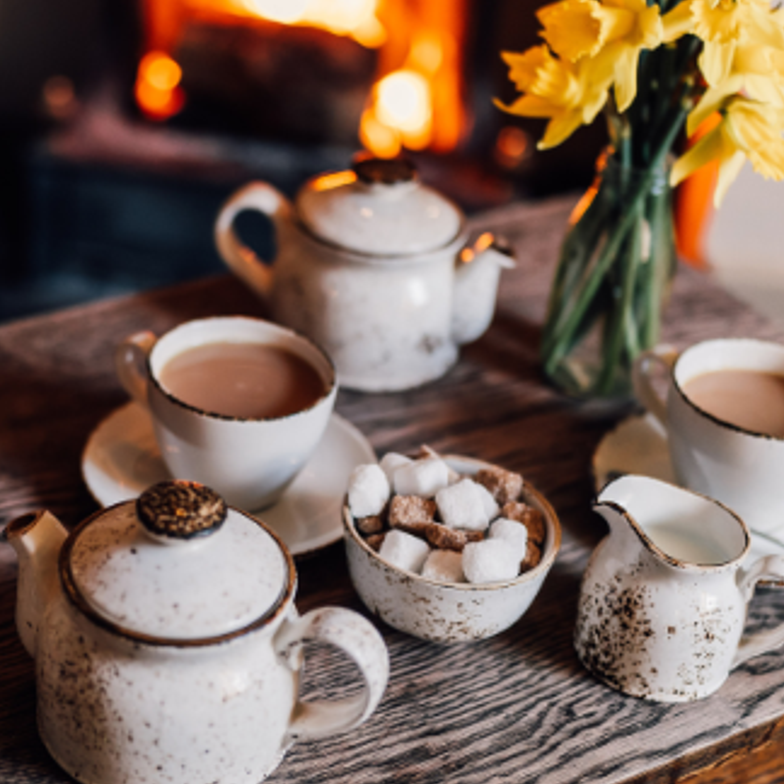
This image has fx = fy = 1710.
The width across the glass vase at (x=610, y=279) works out to 6 cm.
From the lens, the glass vase at (x=610, y=279) is about 95 cm away.
The estimated distance from the speckled glaze pottery at (x=175, y=647) to the glass vase at (x=610, y=279) is 41 cm.
Taking its longest dimension, the teapot lid at (x=177, y=567) measures about 9 cm.
In terms of distance to the camera, between the speckled glaze pottery at (x=175, y=647) and the white teacup at (x=739, y=448) the larger belongs to the white teacup.
